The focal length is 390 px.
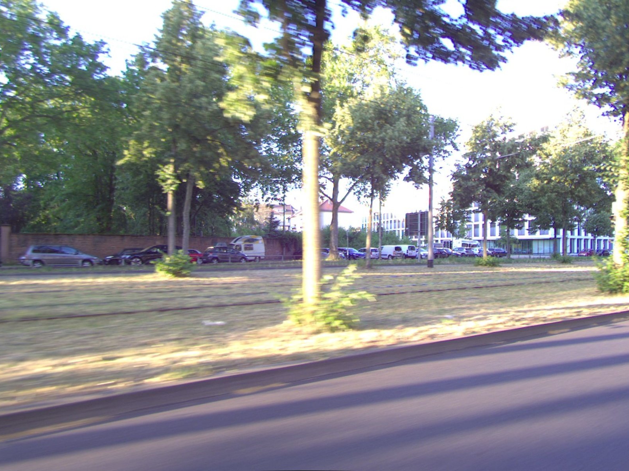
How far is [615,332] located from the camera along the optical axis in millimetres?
6775

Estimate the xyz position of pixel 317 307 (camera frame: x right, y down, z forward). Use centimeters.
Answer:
(5, 102, 567)

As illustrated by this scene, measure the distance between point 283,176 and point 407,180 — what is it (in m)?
14.0

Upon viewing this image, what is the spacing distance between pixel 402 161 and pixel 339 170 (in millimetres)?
3716

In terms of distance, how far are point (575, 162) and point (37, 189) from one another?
192 feet

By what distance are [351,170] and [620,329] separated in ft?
45.7

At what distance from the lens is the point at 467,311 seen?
757cm

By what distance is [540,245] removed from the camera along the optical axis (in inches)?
3000

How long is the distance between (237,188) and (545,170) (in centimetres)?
2612

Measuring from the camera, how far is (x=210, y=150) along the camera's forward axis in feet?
53.0

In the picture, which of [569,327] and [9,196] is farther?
[9,196]

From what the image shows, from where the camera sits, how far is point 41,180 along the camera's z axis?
5215 centimetres

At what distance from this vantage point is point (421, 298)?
10147 millimetres

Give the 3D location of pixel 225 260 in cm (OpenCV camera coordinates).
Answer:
(-665, 180, 2892)

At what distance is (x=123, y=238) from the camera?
3516 cm

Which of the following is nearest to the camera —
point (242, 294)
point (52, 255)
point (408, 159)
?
point (242, 294)

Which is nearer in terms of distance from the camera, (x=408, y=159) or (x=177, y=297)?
(x=177, y=297)

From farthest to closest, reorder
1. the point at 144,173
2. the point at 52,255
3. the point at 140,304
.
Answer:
the point at 144,173 > the point at 52,255 > the point at 140,304

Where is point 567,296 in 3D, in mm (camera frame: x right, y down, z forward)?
(6483, 1522, 10032)

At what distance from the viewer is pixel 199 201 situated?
1454 inches

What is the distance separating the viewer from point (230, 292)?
10337mm

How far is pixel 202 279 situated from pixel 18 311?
7374 mm

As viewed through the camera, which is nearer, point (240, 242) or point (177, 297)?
point (177, 297)
